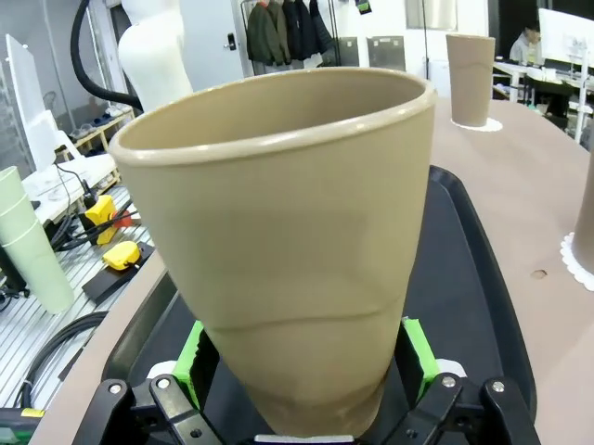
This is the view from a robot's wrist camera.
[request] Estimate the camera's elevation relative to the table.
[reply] 17.7 cm
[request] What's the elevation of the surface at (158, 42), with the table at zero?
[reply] 20.7 cm
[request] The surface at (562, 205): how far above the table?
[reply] 0.0 cm
